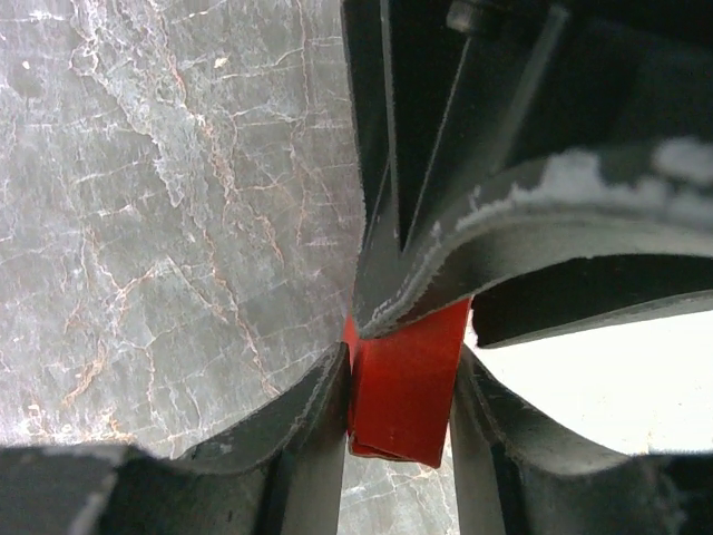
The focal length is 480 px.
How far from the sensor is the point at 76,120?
0.201 meters

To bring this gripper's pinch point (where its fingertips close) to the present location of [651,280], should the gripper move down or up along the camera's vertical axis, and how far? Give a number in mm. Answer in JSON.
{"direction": "up", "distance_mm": 17}

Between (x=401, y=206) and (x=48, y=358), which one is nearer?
(x=401, y=206)

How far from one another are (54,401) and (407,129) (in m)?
0.209

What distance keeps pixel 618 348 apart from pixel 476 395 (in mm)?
145

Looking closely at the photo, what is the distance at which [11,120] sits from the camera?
20.2cm

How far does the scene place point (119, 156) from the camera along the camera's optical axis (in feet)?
0.662

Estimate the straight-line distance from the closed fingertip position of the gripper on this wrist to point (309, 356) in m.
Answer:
0.070

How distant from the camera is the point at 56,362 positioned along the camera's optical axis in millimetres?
212

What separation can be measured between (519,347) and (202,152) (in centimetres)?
15.5

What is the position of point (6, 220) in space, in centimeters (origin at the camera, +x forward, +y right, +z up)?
(20.7, -13.9, 1.9)

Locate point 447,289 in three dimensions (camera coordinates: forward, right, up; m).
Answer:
(0.072, 0.014, -0.003)

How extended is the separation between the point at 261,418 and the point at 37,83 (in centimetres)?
18.8

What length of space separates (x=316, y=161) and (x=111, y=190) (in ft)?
0.272

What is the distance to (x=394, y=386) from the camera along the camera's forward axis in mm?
113

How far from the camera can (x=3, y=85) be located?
201mm

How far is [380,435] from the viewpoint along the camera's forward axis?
11.5 centimetres

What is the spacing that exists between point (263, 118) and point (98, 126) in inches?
2.55

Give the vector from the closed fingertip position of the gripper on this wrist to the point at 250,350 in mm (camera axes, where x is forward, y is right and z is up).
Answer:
(60, -58, -16)

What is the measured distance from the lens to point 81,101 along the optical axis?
200 millimetres

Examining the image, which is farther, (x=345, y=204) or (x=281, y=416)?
(x=345, y=204)

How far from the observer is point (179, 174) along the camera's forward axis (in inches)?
7.93

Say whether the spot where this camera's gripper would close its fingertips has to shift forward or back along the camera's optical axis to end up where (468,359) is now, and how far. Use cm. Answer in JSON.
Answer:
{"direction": "back", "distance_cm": 3.5}

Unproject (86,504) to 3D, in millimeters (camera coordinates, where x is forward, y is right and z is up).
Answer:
(32, -17, -15)

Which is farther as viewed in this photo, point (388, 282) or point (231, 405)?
point (231, 405)
